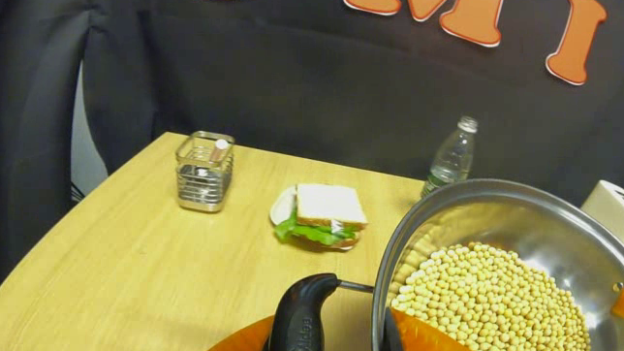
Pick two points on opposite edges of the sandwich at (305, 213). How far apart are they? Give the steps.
Physical span ≈ 15.0 cm
Endpoints: (273, 209), (366, 221)
Span in pixels = √((366 − 273)² + (221 − 209)²) = 94 px
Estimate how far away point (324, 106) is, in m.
0.678
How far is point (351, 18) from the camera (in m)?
0.566
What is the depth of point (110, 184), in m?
0.431
